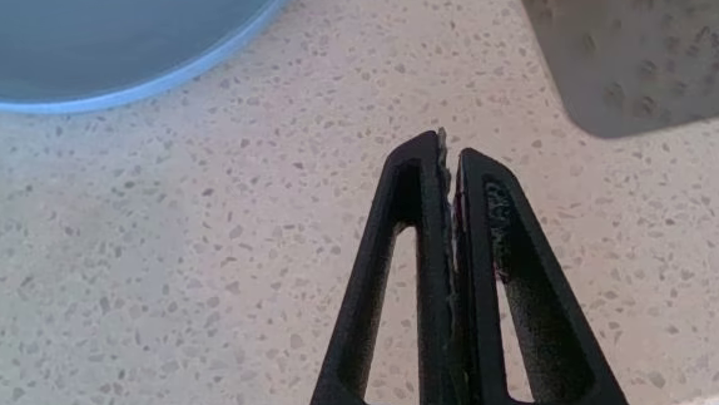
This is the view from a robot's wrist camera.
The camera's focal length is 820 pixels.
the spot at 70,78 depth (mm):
336
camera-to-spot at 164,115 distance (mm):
319
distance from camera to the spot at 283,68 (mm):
325
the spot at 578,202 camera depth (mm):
288
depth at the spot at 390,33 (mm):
329
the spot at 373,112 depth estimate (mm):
313
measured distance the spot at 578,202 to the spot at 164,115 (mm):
160
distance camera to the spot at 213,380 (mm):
268
